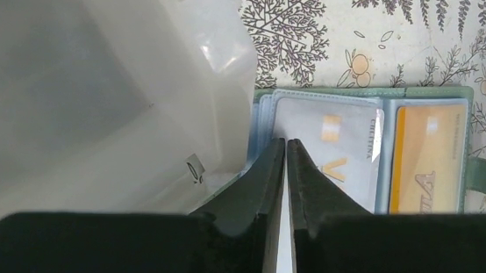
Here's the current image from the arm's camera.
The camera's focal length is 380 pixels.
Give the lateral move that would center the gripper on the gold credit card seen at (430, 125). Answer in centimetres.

Right by 7.3 cm

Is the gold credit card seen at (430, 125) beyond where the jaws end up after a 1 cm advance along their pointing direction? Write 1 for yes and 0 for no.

1

